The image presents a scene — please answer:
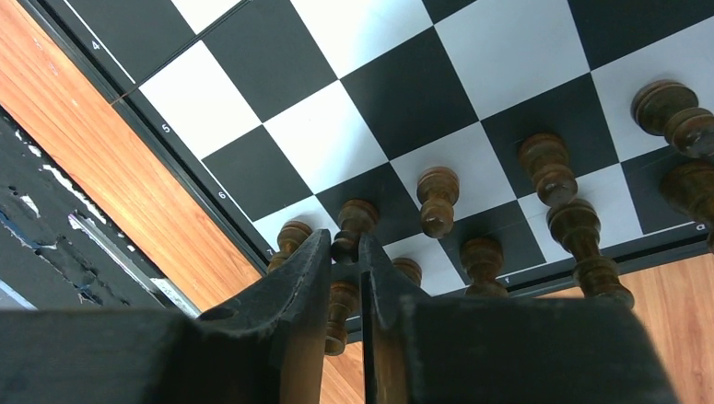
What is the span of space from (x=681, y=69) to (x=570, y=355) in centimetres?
12.7

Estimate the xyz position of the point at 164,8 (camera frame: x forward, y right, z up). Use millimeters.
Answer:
(132, -65, 66)

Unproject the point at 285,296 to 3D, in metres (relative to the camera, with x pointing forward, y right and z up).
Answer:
(0.086, -0.015, -0.020)

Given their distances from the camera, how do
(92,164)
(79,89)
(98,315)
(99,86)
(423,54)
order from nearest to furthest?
(98,315) < (423,54) < (99,86) < (79,89) < (92,164)

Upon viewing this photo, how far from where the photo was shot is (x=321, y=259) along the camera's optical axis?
0.392 ft

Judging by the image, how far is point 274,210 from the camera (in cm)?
17.3

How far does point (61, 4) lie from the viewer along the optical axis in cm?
13.8

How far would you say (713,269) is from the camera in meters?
0.174

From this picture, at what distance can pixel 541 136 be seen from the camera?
0.430ft

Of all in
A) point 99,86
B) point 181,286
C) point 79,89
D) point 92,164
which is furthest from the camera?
point 181,286

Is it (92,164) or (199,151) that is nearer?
(199,151)

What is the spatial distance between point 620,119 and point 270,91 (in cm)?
11.8

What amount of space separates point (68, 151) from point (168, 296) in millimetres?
106

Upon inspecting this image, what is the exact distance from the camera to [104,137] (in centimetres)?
19.3

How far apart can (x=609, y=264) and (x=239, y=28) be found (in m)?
0.142

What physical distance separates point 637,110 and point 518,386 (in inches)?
4.92

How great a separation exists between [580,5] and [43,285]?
0.336 m

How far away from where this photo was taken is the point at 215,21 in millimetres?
131

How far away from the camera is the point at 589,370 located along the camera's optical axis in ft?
0.098

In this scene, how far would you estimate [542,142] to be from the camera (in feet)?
0.423

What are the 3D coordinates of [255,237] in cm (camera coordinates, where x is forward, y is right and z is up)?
(18.5, -4.7, -1.7)

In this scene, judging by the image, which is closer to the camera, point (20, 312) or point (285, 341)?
point (20, 312)
